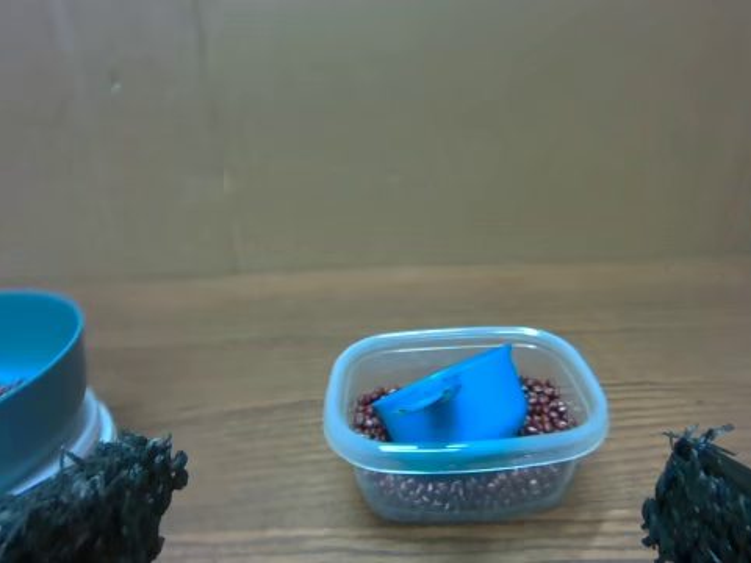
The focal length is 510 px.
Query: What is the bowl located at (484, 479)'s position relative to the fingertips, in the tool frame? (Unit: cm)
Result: right by 3.4, down by 13.9, forward by 13.1
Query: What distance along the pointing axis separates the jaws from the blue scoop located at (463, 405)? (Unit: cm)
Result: 14.2
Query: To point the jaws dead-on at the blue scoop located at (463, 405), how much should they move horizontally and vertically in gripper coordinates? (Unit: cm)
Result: right by 2.2, down by 10.0
